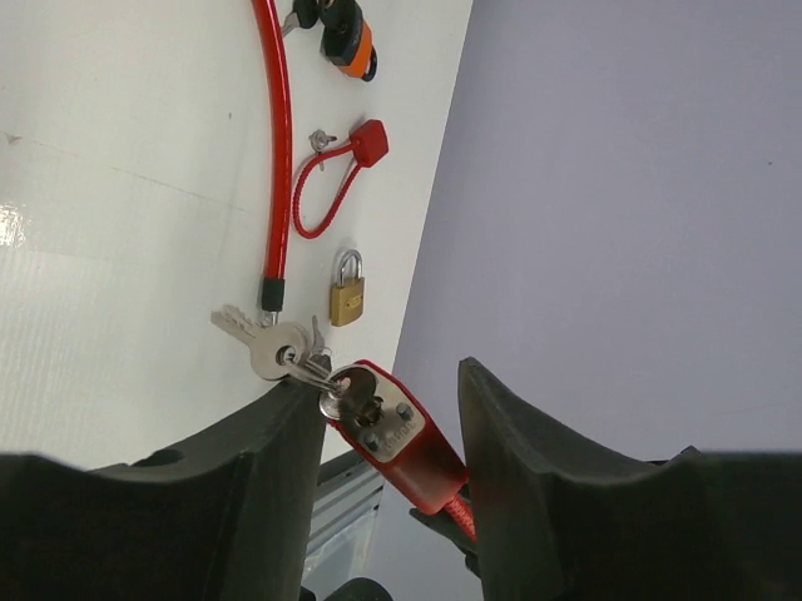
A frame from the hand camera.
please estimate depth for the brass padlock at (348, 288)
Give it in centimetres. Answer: about 47.2 centimetres
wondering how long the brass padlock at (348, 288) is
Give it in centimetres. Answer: about 7.2 centimetres
